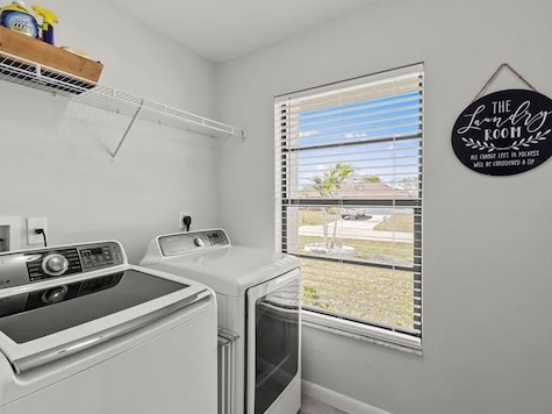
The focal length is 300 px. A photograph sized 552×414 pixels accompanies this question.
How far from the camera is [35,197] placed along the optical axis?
1.34m

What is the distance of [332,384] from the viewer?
6.77ft

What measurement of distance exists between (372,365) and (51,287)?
1.80m

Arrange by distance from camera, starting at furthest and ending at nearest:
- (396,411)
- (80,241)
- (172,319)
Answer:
(396,411)
(80,241)
(172,319)

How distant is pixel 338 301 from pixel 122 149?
1691 mm

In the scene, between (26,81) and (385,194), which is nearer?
(26,81)

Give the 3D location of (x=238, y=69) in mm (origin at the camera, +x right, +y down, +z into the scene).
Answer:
(-311, -1105, 2403)

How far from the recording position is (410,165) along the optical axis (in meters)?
1.85

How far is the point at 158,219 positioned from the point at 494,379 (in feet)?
6.78

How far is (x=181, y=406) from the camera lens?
984 mm

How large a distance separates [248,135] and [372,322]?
157 cm

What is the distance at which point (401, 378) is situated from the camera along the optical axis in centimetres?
186

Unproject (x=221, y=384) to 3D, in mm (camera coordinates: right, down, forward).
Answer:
(-257, 809, 1369)

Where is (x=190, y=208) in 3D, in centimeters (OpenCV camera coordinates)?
(-67, 1, 225)

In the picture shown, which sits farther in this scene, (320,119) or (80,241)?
(320,119)

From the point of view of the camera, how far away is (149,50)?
192 centimetres

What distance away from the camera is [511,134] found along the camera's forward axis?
5.21 ft

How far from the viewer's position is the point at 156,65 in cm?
197

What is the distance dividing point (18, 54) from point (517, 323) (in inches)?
97.9

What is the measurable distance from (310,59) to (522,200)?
1.44 metres

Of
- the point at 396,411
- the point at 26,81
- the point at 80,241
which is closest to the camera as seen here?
the point at 26,81

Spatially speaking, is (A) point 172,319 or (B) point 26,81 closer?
(A) point 172,319

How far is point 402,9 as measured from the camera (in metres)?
1.81
